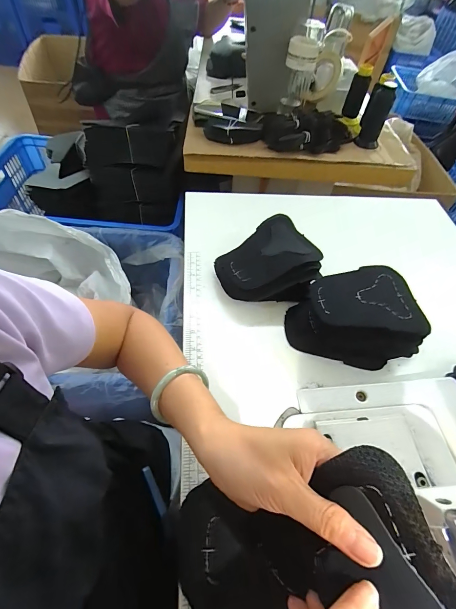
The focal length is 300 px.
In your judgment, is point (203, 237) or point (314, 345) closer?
point (314, 345)

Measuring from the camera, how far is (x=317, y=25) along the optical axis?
610 millimetres

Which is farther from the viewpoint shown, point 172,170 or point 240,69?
point 240,69

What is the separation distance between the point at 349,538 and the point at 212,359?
0.25 meters

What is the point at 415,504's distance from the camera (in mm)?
160

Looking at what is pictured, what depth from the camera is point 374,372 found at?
40.1 cm

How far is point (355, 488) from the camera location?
17.7cm

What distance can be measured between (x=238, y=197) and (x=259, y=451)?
509 millimetres

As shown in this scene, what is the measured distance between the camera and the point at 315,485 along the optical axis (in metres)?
0.19

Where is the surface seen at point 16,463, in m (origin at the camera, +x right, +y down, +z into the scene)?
(-0.132, 0.099, 0.186)

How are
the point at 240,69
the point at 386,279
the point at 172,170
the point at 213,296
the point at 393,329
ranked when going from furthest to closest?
the point at 240,69
the point at 172,170
the point at 213,296
the point at 386,279
the point at 393,329

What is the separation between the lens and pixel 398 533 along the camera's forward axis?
161 mm

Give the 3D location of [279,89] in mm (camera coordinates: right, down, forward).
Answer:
(149, -613, 853)

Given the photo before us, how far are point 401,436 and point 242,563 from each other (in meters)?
0.23

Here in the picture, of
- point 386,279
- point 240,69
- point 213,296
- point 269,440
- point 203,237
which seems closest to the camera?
point 269,440

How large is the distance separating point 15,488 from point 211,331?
269 mm

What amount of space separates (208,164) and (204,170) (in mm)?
20

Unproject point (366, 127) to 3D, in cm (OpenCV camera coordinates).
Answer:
(32.3, -41.1, 69.4)

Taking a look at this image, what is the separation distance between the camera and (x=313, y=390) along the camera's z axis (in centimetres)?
38.0

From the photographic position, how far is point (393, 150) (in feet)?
2.33

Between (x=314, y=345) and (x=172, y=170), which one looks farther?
(x=172, y=170)

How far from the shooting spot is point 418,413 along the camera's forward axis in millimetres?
349

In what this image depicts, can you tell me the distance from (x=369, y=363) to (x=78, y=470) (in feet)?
1.16
